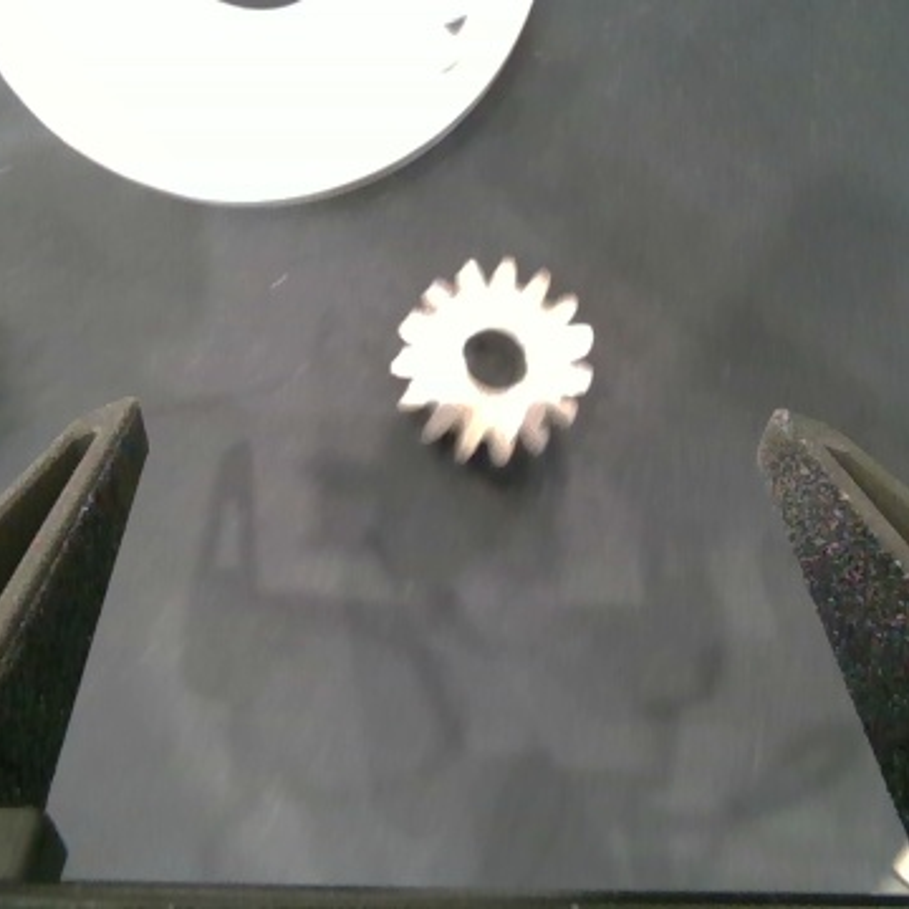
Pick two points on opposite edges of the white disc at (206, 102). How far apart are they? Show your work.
Actual size ≈ 10.5 cm
Opposite edges: (26, 102), (475, 102)
Size in the image = 475 − 26 = 449 px
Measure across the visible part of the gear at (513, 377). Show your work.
Actual size ≈ 4.2 cm
Opposite edges: (420, 307), (571, 421)
Size in the image = √((571 − 420)² + (421 − 307)²) = 189 px
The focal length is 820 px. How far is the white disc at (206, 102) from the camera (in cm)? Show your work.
Depth = focal length × actual size ÷ size in the image = 820 × 10.5 ÷ 449 = 19.2 cm
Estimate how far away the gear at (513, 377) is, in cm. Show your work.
Depth = focal length × actual size ÷ size in the image = 820 × 4.2 ÷ 189 = 18.2 cm
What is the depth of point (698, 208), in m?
0.200
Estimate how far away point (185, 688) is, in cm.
20.0
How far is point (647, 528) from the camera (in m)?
0.201
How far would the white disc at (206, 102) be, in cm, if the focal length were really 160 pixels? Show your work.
Depth = focal length × actual size ÷ size in the image = 160 × 10.5 ÷ 449 = 3.7 cm
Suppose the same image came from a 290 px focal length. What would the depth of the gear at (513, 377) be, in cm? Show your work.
Depth = focal length × actual size ÷ size in the image = 290 × 4.2 ÷ 189 = 6.4 cm
